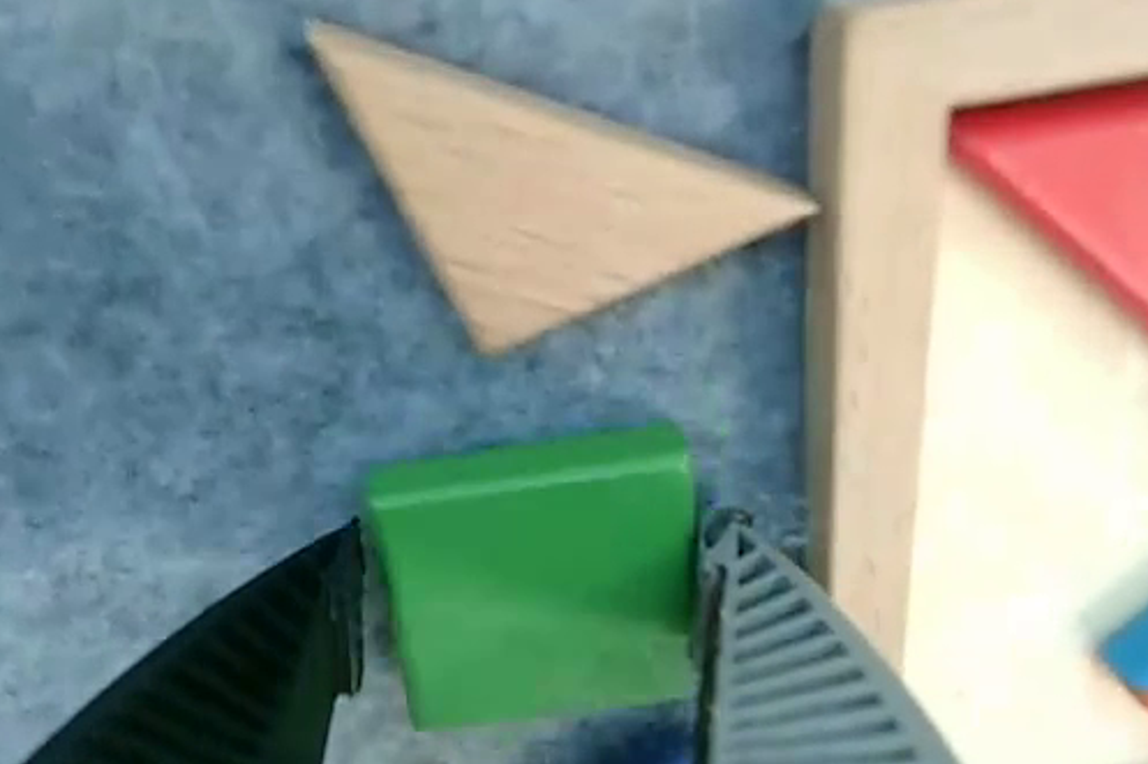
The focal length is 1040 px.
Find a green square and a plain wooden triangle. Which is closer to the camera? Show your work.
Green square: pixel (534, 573), depth ~ 11.6 cm
Plain wooden triangle: pixel (539, 218), depth ~ 9.5 cm
Depths: 9.5 < 11.6
Answer: plain wooden triangle
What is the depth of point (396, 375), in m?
0.113
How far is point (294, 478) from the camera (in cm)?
12.0
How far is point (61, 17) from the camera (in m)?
0.094
